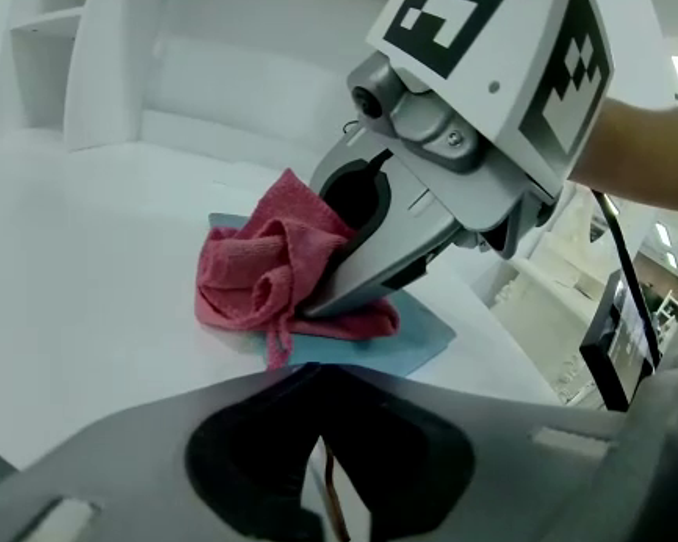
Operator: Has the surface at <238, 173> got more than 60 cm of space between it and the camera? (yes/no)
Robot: No
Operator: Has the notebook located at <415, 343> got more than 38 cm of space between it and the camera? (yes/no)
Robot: No
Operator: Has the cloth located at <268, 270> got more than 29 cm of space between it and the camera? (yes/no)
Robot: No
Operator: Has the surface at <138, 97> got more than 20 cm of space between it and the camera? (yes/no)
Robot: Yes
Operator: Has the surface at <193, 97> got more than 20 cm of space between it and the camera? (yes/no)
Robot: Yes
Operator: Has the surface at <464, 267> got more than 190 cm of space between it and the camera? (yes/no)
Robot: No
